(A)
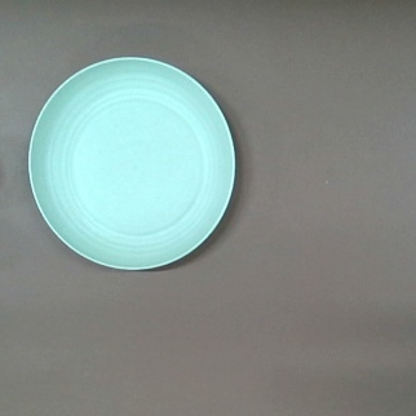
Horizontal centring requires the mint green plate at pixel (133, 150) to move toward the right.
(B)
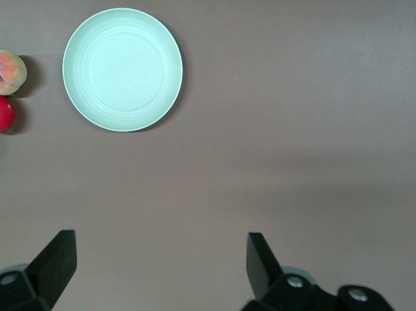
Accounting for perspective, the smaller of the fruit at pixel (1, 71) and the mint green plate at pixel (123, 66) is the fruit.
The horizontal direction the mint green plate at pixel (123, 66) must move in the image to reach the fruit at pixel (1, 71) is left.
